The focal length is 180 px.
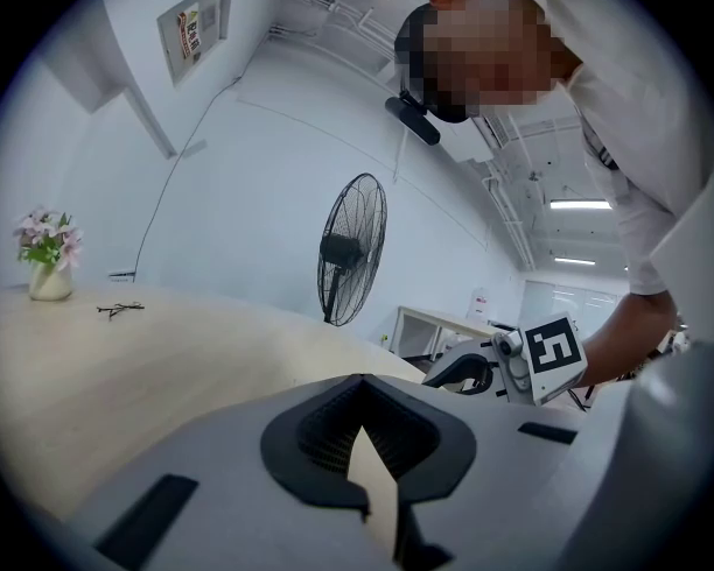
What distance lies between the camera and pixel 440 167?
84.48 inches

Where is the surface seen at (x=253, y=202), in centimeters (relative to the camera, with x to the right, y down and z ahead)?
(-78.5, -63.4, 116.1)

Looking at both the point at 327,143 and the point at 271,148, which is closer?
the point at 271,148

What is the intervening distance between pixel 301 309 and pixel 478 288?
3307 mm

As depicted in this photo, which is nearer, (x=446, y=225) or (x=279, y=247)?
(x=279, y=247)

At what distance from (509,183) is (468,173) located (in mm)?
839

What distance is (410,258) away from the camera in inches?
79.99

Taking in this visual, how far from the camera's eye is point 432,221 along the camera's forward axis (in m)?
2.175

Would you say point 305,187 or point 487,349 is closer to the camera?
point 487,349

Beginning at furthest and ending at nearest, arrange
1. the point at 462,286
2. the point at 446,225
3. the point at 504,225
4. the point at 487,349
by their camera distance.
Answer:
the point at 504,225
the point at 462,286
the point at 446,225
the point at 487,349

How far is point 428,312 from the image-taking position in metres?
1.844

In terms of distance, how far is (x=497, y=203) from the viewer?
248.9 cm

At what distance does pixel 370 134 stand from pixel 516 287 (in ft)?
21.991

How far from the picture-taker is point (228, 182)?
103.5 centimetres

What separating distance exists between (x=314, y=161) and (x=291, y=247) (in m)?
0.794

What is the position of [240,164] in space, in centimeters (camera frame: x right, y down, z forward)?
(-88.9, -92.3, 105.4)

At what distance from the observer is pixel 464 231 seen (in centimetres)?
263.3

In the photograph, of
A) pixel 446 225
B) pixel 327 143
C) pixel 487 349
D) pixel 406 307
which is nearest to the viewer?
pixel 487 349

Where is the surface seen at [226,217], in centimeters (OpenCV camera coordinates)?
(-95.2, -50.0, 107.9)

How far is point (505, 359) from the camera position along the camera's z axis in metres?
0.167

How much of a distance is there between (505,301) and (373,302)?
5078 mm

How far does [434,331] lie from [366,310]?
1.347 metres

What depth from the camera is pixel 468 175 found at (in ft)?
8.430
